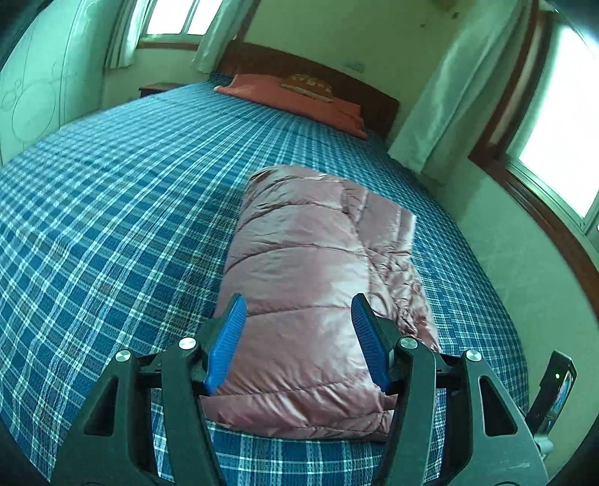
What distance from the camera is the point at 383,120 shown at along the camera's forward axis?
1565 millimetres

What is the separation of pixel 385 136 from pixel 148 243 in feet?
6.120

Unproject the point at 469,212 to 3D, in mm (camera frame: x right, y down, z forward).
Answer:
(699, -126, 754)

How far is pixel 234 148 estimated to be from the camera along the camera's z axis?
1.785 feet

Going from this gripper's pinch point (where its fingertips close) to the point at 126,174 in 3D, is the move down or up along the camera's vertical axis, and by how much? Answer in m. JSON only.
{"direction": "up", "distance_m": 0.158}

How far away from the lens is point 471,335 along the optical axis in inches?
13.91

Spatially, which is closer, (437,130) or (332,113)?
(437,130)

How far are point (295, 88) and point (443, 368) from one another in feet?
4.892

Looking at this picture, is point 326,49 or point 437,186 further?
point 326,49

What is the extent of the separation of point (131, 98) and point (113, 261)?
7.276 feet

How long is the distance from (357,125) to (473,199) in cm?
88.6

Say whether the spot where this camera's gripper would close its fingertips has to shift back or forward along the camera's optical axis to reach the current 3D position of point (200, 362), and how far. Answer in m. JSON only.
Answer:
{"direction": "back", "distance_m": 0.063}

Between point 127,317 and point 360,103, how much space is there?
1.859 m

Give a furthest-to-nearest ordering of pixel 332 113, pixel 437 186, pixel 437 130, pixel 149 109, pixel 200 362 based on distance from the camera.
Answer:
pixel 332 113, pixel 437 186, pixel 437 130, pixel 149 109, pixel 200 362

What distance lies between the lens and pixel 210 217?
33.3 cm

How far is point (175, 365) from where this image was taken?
2.37 inches

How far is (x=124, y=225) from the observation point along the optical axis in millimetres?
250

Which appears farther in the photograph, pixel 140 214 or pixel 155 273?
pixel 140 214

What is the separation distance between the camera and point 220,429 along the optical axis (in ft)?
0.481

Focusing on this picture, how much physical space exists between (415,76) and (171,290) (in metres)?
2.119

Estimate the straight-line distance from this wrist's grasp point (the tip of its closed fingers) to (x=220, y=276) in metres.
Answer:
0.167

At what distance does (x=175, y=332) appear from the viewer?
0.195 metres

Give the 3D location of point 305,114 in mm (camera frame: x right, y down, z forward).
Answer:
(40, -737, 1183)

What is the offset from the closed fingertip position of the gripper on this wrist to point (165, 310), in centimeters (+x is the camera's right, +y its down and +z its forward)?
(-14.0, 3.7, 7.6)

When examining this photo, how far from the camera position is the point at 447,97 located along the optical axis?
644 millimetres

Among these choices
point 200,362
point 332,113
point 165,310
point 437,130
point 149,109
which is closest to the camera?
point 200,362

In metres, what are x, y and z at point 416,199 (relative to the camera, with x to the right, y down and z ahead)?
(0.444, -0.162, 0.784)
